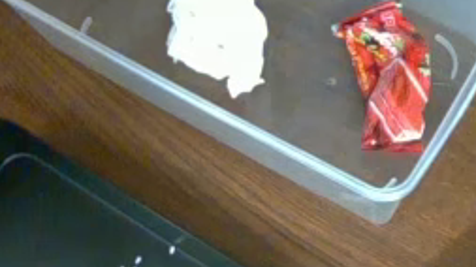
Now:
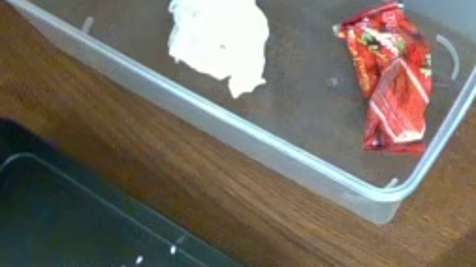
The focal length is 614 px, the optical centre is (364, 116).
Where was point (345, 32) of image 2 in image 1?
[343, 32]
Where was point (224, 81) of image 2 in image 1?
[223, 81]
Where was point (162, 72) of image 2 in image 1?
[160, 72]
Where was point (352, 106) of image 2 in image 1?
[351, 105]
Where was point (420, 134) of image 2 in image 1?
[419, 133]
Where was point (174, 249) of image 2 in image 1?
[172, 249]
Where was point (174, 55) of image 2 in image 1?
[172, 55]
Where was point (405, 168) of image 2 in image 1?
[404, 167]
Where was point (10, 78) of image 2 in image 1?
[8, 78]
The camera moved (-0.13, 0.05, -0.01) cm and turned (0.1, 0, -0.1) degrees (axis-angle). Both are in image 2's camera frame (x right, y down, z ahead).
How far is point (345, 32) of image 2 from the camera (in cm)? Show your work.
Match in image 1: (343, 32)
Lens distortion: small
With the camera's turn undone = (343, 32) rotated by (-0.1, 0, 0.1) degrees = (343, 33)
Shift in x = 343 − 345 = -2 px, too small to triangulate
Depth by eye ≈ 44.4 cm
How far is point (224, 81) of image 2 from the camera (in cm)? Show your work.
Match in image 1: (223, 81)
Lens distortion: small
With the camera's turn undone = (223, 81) rotated by (-0.1, 0, 0.1) degrees = (223, 82)
Shift in x = 223 − 224 = -1 px, too small to triangulate
Depth by eye ≈ 44.5 cm
